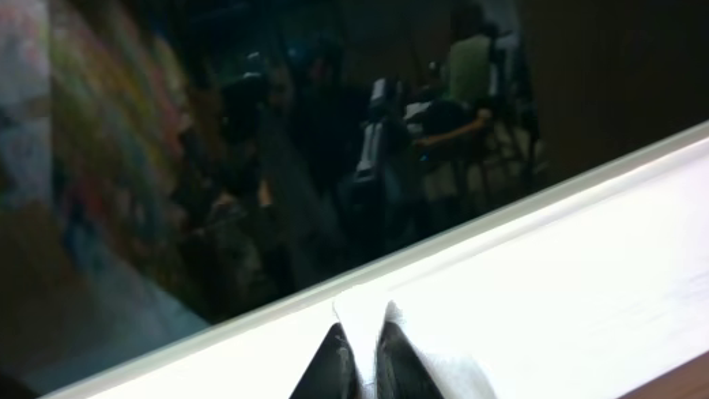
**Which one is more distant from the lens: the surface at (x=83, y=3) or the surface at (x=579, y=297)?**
The surface at (x=579, y=297)

